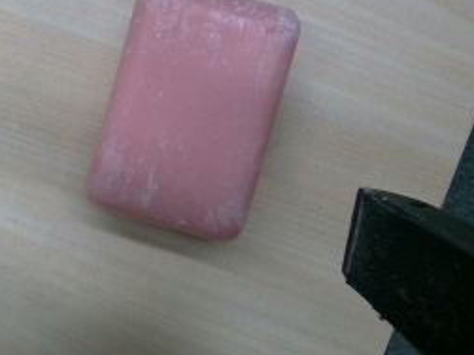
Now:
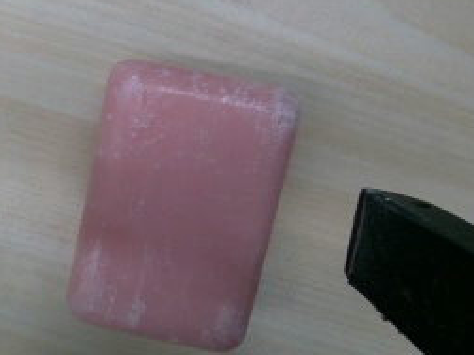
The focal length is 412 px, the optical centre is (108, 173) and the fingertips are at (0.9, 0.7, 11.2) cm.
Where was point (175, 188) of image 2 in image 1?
[191, 82]
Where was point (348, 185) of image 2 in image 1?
[339, 117]
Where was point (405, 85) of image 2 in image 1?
[390, 32]
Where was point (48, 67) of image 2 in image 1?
out of view
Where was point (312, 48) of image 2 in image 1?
out of view
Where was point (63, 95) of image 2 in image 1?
[93, 23]
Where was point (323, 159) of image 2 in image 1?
[318, 92]
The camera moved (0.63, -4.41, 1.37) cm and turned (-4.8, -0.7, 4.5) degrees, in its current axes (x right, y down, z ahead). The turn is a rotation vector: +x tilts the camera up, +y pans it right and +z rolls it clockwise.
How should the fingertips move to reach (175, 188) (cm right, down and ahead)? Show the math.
In image 1: (191, 82)
Lens distortion: small
With the camera's turn undone = (191, 82) rotated by (4.8, 0.7, -4.5) degrees = (189, 38)
Disparity in y = 38 − 188 = -150 px
Pixels from centre = 38 − 173 = -135 px
Depth = (focal length × move down − pixels from centre × move ahead) / disparity = (412 × (-4.41) − (-135) × 1.37) / (-150) = (-1816.92 − (-184.95)) / (-150) = -1631.97 / (-150) = 10.9 cm
Right of the camera = (x − centre x) × depth / focal length = (175 − 108) × 10.9 / 412 = 1.8 cm
Down from the camera = (y − centre y) × depth / focal length = (188 − 173) × 10.9 / 412 = 0.4 cm
Offset = (right, down, depth) − fingertips = (1.8, 0.4, 10.9) − (0.9, 0.7, 11.2) = (0.9, -0.3, -0.3) cm
Is that point where the fingertips would close? yes
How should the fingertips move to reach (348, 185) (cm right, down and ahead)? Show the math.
In image 1: (339, 117)
Lens distortion: small
With the camera's turn undone = (339, 117) rotated by (4.8, 0.7, -4.5) degrees = (343, 62)
Disparity in y = 62 − 185 = -123 px
Pixels from centre = 62 − 173 = -111 px
Depth = (focal length × move down − pixels from centre × move ahead) / disparity = (412 × (-4.41) − (-111) × 1.37) / (-123) = (-1816.92 − (-152.07)) / (-123) = -1664.85 / (-123) = 13.5 cm
Right of the camera = (x − centre x) × depth / focal length = (348 − 108) × 13.5 / 412 = 7.9 cm
Down from the camera = (y − centre y) × depth / focal length = (185 − 173) × 13.5 / 412 = 0.4 cm
Offset = (right, down, depth) − fingertips = (7.9, 0.4, 13.5) − (0.9, 0.7, 11.2) = (7.0, -0.3, 2.3) cm
Is that point where the fingertips would close? no
